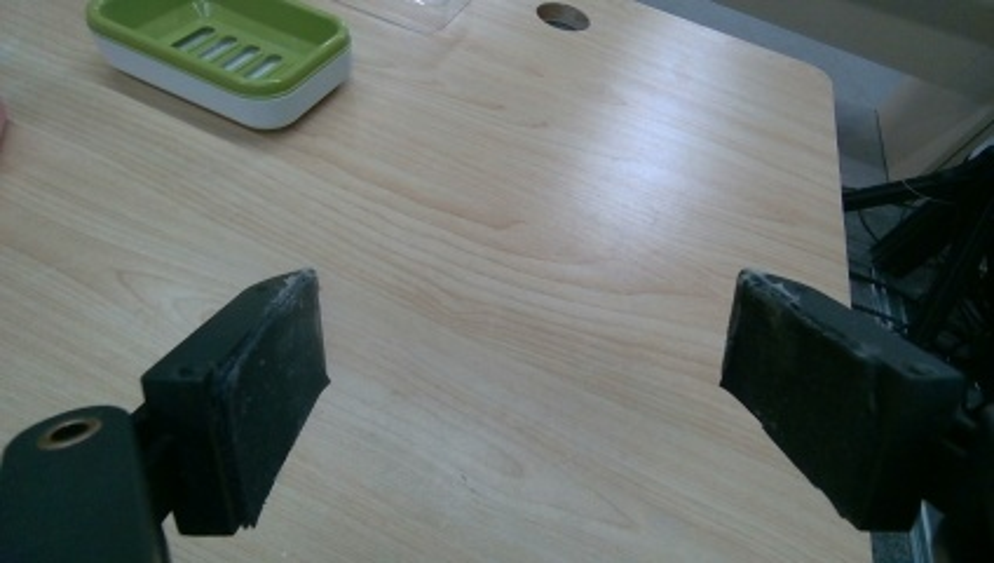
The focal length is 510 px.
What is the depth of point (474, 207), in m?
0.29
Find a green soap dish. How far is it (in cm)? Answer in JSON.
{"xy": [249, 57], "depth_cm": 32.5}
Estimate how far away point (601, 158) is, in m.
0.33
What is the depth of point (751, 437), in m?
0.23
